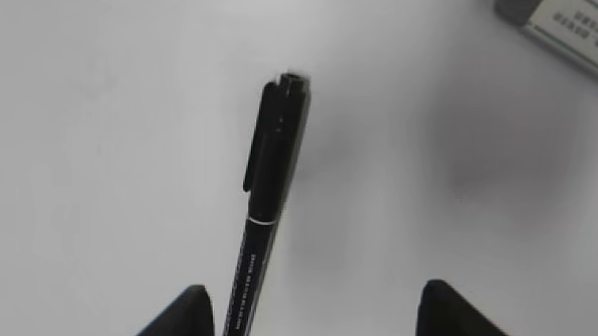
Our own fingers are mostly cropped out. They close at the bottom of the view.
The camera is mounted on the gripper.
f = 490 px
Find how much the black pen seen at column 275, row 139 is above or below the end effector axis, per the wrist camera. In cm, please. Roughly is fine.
Up: 3 centimeters
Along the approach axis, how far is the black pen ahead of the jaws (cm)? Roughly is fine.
About 5 centimeters
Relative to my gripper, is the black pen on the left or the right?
Left
